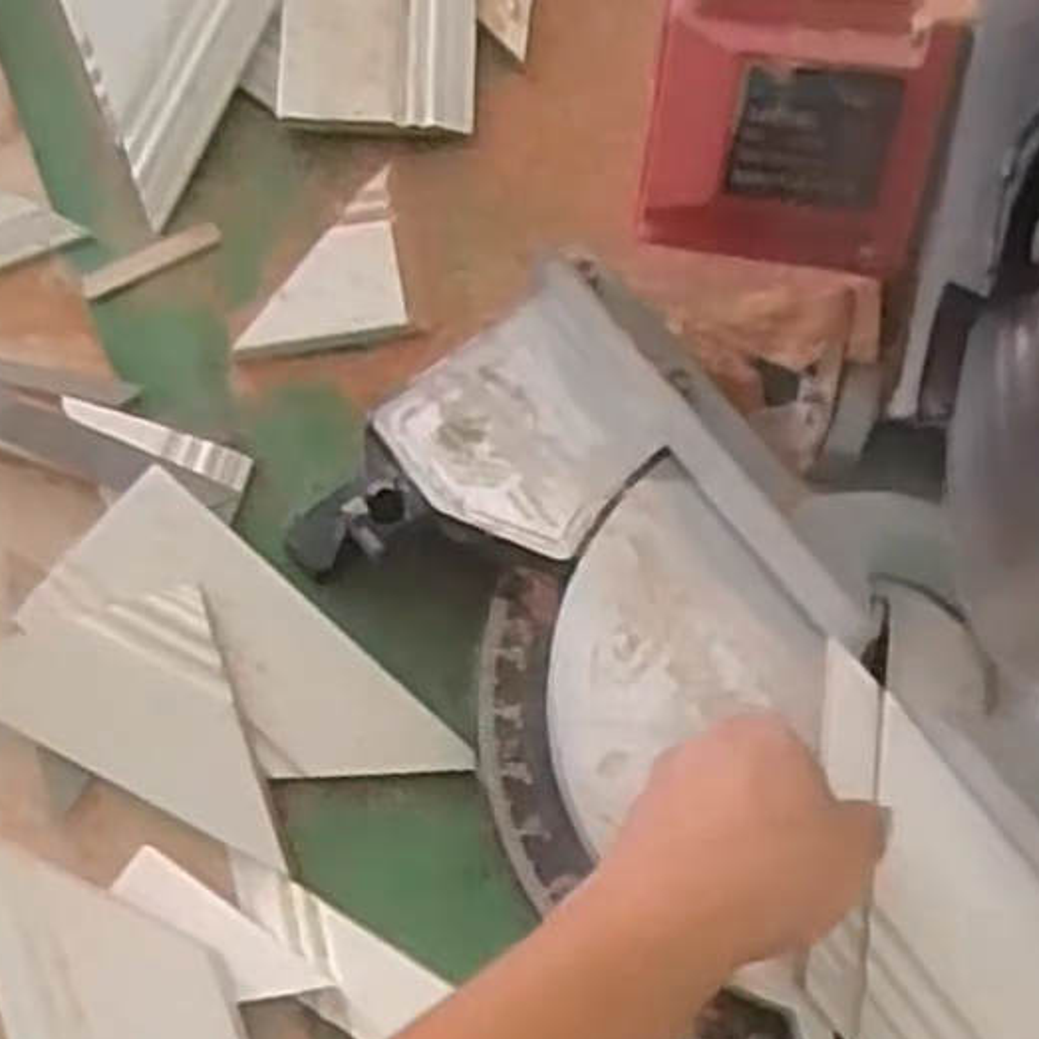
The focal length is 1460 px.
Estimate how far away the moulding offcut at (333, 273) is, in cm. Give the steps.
Opposite edges: (385, 164), (383, 339)
Real size ≈ 8.6 cm
Apparent size = √((385 − 383)² + (339 − 164)²) = 175 px
Distance = focal length × real size ÷ apparent size = 1460 × 8.6 ÷ 175 = 71.7 cm
